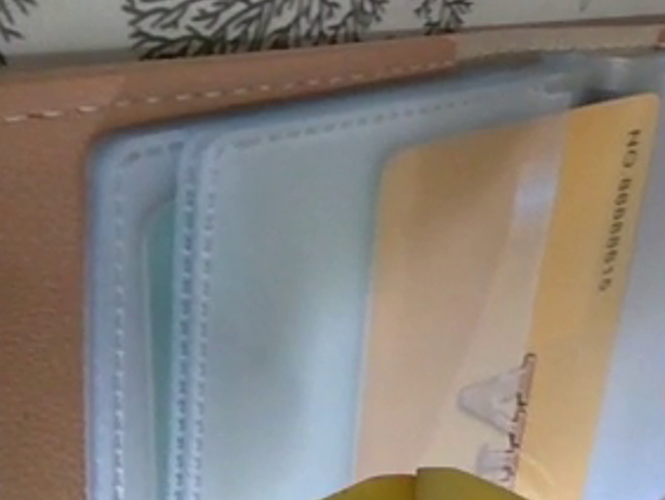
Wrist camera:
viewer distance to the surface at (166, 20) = 8.3 cm
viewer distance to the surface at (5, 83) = 7.4 cm
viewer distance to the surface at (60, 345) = 8.6 cm
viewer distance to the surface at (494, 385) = 13.6 cm
